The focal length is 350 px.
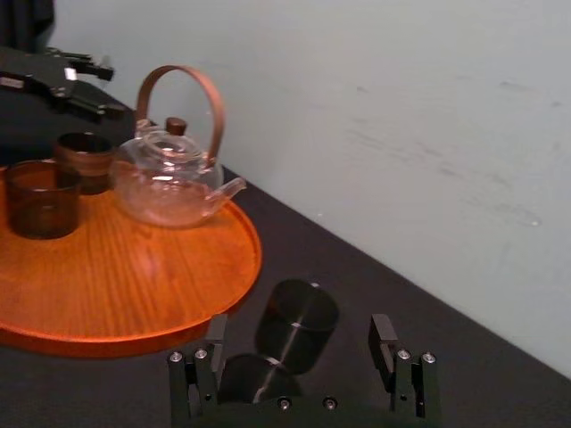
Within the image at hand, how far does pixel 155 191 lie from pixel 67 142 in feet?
0.488

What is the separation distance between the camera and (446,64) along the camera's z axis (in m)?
0.442

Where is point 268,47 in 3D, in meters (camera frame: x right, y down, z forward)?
(-0.032, -0.283, 0.575)

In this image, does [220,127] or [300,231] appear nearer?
[220,127]

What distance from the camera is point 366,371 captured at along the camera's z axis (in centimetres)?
34.5

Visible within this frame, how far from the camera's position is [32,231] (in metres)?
0.347

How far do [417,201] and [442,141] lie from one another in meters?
0.088

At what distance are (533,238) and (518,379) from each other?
170mm

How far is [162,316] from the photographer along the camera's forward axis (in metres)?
0.320

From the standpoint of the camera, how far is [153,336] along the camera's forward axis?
281mm

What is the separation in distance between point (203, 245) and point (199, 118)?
362 mm

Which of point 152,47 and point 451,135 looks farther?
point 152,47

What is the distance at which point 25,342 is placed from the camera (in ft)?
0.837

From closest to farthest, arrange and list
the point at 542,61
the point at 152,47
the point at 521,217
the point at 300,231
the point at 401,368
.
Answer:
the point at 401,368 → the point at 542,61 → the point at 521,217 → the point at 300,231 → the point at 152,47

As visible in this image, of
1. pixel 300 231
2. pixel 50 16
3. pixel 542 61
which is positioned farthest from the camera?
pixel 50 16

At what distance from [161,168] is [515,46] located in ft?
1.421

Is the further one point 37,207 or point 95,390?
point 37,207

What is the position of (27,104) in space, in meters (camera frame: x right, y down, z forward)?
(-0.476, -0.210, 0.636)

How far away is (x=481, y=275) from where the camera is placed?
0.481 metres

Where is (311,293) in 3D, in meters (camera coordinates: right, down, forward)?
(0.024, 0.073, 0.347)

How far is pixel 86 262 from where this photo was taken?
348 millimetres

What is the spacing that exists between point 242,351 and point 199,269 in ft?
0.367

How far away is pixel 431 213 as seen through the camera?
49.7cm
